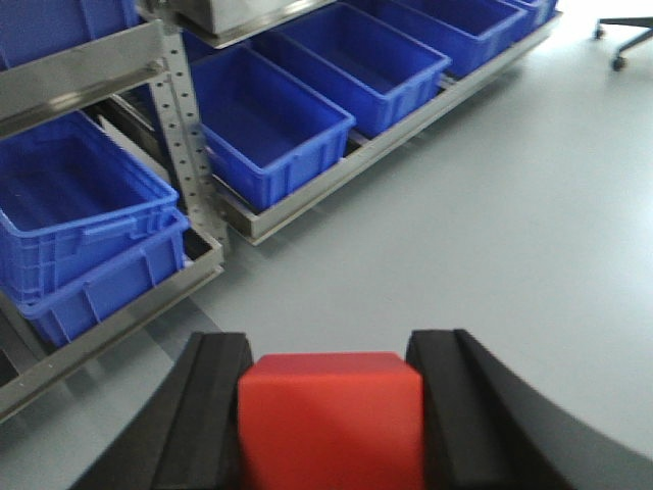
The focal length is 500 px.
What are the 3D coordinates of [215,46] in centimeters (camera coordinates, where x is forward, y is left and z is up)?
(101.3, 22.2, 36.2)

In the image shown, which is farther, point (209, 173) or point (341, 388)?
point (209, 173)

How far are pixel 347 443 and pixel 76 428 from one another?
4.100 ft

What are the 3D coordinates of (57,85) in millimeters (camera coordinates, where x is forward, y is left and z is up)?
(802, 425, 225)

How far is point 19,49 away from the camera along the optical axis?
741 mm

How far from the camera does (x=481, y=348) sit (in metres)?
0.11

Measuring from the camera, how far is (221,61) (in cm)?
154.5

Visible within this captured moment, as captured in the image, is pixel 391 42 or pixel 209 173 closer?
pixel 209 173

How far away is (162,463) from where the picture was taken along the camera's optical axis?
0.255 feet

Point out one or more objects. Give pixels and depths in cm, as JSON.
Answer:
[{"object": "red cube", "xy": [329, 429], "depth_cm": 9.3}]

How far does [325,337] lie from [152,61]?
0.75m

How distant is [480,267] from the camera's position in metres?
1.43

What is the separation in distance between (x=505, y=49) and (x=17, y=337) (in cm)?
185.5

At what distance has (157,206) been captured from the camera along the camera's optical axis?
1030mm

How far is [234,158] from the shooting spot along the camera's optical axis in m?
1.26

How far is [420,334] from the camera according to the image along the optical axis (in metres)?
0.11

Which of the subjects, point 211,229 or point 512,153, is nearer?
point 211,229
